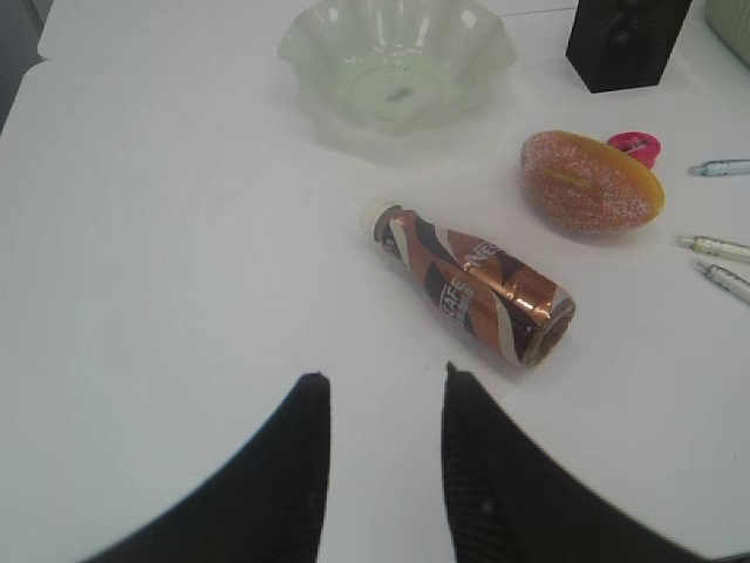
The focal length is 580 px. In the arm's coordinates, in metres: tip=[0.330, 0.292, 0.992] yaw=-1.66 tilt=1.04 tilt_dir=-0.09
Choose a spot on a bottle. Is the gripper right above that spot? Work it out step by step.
Bottle: pixel (485, 290)
Going straight down, the gripper lands: below the picture
Error right in the picture ≈ 0.067 m
Error up in the picture ≈ 0.162 m
Picture right, in the arm's axes = (cos(yaw), sin(yaw)) = (cos(-1.66), sin(-1.66)) = (-0.089, -0.996)
Picture up, in the arm's axes = (-sin(yaw), cos(yaw)) = (0.996, -0.089)
Move = error right * picture right + error up * picture up = 0.067 * (-0.089, -0.996) + 0.162 * (0.996, -0.089) = (0.155, -0.081) m
New position = tip + move = (0.330, 0.292) + (0.155, -0.081) = (0.485, 0.211) m
Distance to move = sqrt(0.155^2 + (-0.081)^2) = 0.175 m
Lined up (within 0.02 m)? 0.175 >= 0.02, so no
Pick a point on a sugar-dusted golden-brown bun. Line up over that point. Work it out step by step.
Sugar-dusted golden-brown bun: pixel (584, 184)
Going straight down, the gripper lands: below the picture
Error right in the picture ≈ 0.148 m
Error up in the picture ≈ 0.259 m
Picture right, in the arm's axes = (cos(yaw), sin(yaw)) = (cos(-1.66), sin(-1.66)) = (-0.089, -0.996)
Picture up, in the arm's axes = (-sin(yaw), cos(yaw)) = (0.996, -0.089)
Move = error right * picture right + error up * picture up = 0.148 * (-0.089, -0.996) + 0.259 * (0.996, -0.089) = (0.245, -0.170) m
New position = tip + move = (0.330, 0.292) + (0.245, -0.170) = (0.575, 0.122) m
Distance to move = sqrt(0.245^2 + (-0.170)^2) = 0.298 m
Lined up already (within 0.02 m)? 0.298 >= 0.02, so no
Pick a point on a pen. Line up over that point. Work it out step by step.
Pen: pixel (720, 276)
Going straight down, the gripper lands: below the picture
Error right in the picture ≈ 0.247 m
Error up in the picture ≈ 0.208 m
Picture right, in the arm's axes = (cos(yaw), sin(yaw)) = (cos(-1.66), sin(-1.66)) = (-0.089, -0.996)
Picture up, in the arm's axes = (-sin(yaw), cos(yaw)) = (0.996, -0.089)
Move = error right * picture right + error up * picture up = 0.247 * (-0.089, -0.996) + 0.208 * (0.996, -0.089) = (0.185, -0.265) m
New position = tip + move = (0.330, 0.292) + (0.185, -0.265) = (0.515, 0.027) m
Distance to move = sqrt(0.185^2 + (-0.265)^2) = 0.323 m
Lined up already (within 0.02 m)? 0.323 >= 0.02, so no
